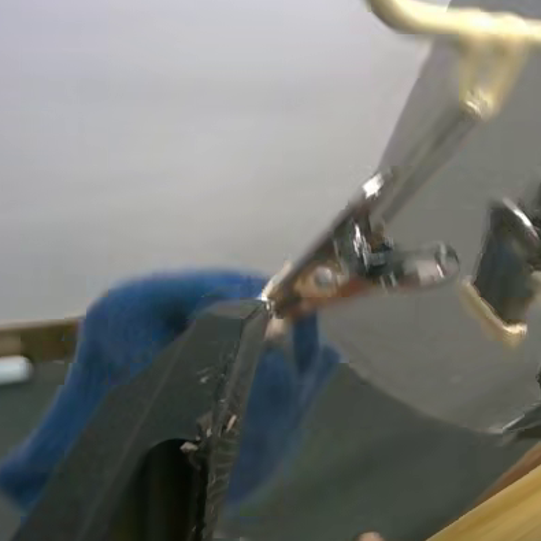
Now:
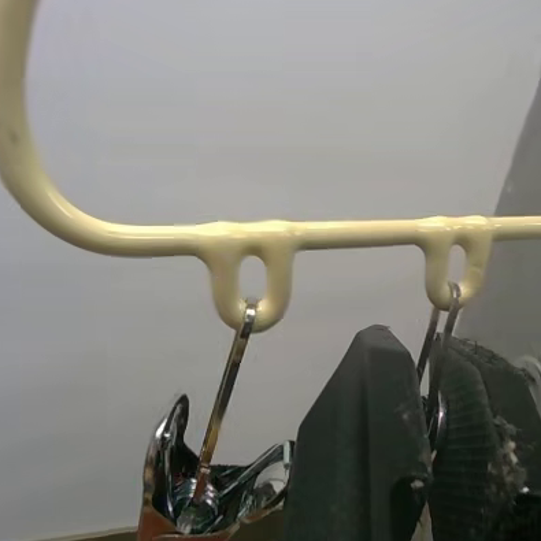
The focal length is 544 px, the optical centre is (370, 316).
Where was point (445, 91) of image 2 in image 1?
out of view
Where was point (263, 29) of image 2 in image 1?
out of view
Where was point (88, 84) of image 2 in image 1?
out of view
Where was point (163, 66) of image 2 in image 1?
out of view
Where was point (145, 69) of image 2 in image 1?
out of view
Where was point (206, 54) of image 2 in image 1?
out of view
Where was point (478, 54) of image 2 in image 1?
out of view
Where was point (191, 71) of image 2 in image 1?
out of view
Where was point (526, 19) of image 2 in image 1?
out of view
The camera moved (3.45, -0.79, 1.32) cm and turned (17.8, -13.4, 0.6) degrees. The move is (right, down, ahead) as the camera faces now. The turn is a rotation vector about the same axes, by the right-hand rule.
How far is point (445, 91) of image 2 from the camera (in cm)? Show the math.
Same point in image 1: out of view, so can't triangulate
Estimated depth ≈ 71.5 cm
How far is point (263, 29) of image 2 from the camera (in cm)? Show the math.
Same point in image 1: out of view, so can't triangulate
Estimated depth ≈ 58.6 cm
